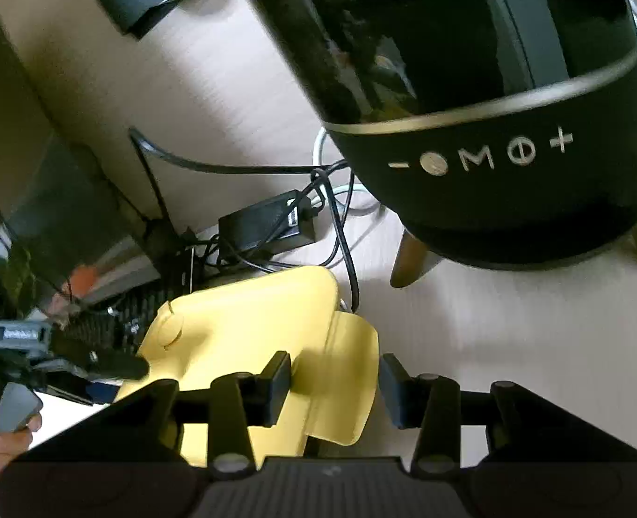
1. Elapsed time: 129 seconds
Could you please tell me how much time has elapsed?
The elapsed time is 129 seconds.
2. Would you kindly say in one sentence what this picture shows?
It shows a black gripper in front of a yellow object on a pale surface, with cables and a large dark appliance nearby.
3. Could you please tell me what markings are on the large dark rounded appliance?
It has light-coloured symbols, including a minus sign, a letter M, a power-like symbol and a plus sign.
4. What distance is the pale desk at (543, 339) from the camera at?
0.169 m
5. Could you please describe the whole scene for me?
A pale surface holds a yellow object with rounded corners, a tangle of dark cables with a black box-shaped adapter, and a large dark rounded appliance at the upper right. Two black gripper jaws reach in from the bottom edge, near the yellow object. At the left there are a dark keyboard, a shiny dark panel and part of a hand.
